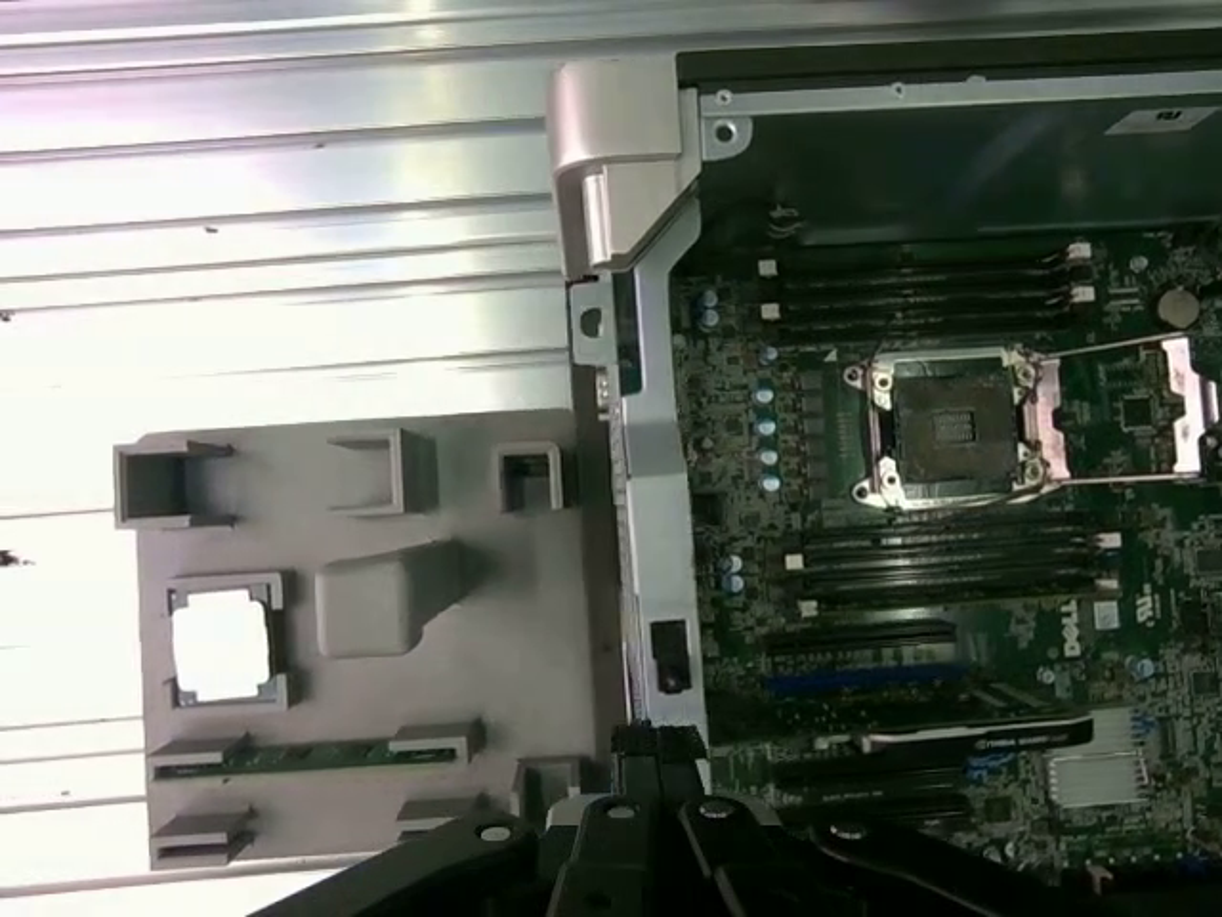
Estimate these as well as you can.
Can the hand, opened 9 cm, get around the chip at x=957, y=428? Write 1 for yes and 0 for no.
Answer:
1
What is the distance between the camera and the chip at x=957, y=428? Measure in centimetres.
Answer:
36.0
